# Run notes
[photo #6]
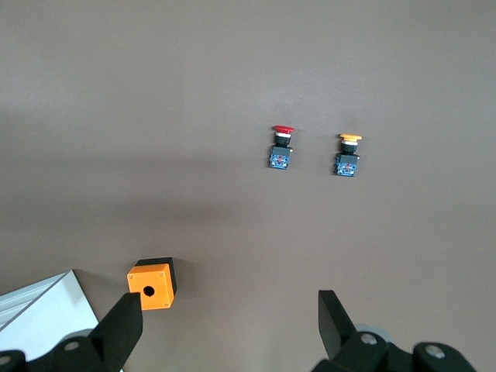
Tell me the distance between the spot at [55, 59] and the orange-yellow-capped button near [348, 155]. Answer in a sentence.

The Euclidean distance from the spot at [55, 59] to the orange-yellow-capped button near [348, 155] measures 22.3 in.

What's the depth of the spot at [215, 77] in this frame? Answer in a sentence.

Looking through the camera, the spot at [215, 77] is about 21.6 in away.

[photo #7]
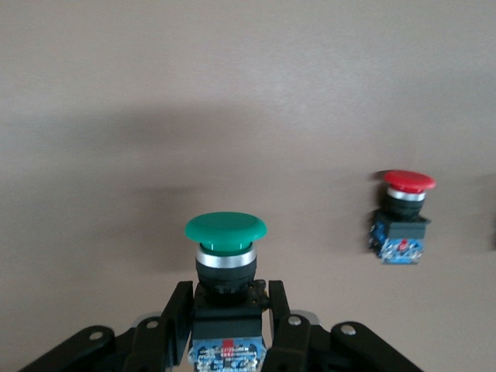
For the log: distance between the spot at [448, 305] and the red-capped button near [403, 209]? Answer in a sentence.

As the crow flies, the spot at [448, 305] to the red-capped button near [403, 209] is 5.5 in.

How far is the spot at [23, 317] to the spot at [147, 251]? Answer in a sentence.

As the crow flies, the spot at [23, 317] to the spot at [147, 251] is 5.3 in.

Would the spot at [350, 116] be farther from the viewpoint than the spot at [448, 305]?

No

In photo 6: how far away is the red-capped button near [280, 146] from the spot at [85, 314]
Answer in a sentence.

A string stretched from the spot at [85, 314] to the red-capped button near [280, 146] would measure 20.6 in.

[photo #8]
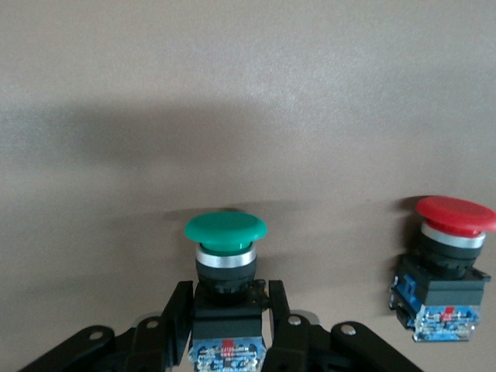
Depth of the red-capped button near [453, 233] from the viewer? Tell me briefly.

The depth of the red-capped button near [453, 233] is 5.8 in.

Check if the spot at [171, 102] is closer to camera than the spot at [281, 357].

No

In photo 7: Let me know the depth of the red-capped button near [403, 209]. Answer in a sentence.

The camera is separated from the red-capped button near [403, 209] by 9.6 in.

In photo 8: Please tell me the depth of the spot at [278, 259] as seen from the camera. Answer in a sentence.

The photo places the spot at [278, 259] at a depth of 6.8 in.

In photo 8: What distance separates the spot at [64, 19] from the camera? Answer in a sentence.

Seen from the camera, the spot at [64, 19] lies at a depth of 5.3 in.

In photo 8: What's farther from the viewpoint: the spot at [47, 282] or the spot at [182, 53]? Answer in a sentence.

Of the two, the spot at [47, 282] and the spot at [182, 53], the farther is the spot at [47, 282].

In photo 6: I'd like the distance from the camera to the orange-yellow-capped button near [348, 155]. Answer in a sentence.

The orange-yellow-capped button near [348, 155] has a depth from the camera of 22.0 in.

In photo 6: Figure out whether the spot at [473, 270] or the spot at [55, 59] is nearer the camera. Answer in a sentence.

Of the spot at [55, 59] and the spot at [473, 270], the one in front from the camera's view is the spot at [55, 59].

